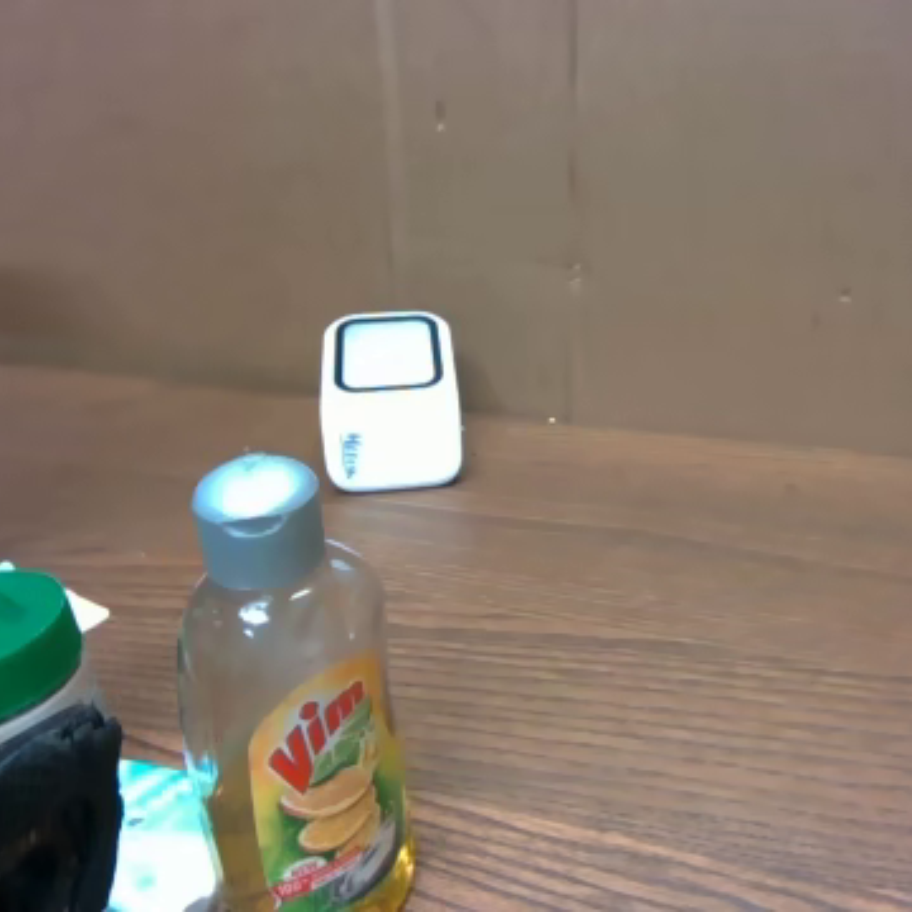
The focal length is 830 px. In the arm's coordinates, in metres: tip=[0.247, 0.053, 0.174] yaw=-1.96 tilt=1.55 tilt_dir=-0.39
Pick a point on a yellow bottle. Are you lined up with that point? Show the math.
Yellow bottle: pixel (295, 758)
Going straight down, the gripper lands: below the image
Gap right in the image ≈ -0.073 m
Gap up in the image ≈ 0.097 m
Image right, in the arm's axes = (cos(yaw), sin(yaw)) = (cos(-1.96), sin(-1.96)) = (-0.379, -0.925)
Image up, in the arm's axes = (-sin(yaw), cos(yaw)) = (0.925, -0.379)
Move = gap right × image right + gap up × image up = -0.073 × (-0.379, -0.925) + 0.097 × (0.925, -0.379) = (0.117, 0.031) m
New position = tip + move = (0.247, 0.053) + (0.117, 0.031) = (0.364, 0.084) m
Distance to move = √(0.117² + 0.031²) = 0.121 m
Lined up (within 0.02 m)? 0.121 ≥ 0.02, so no
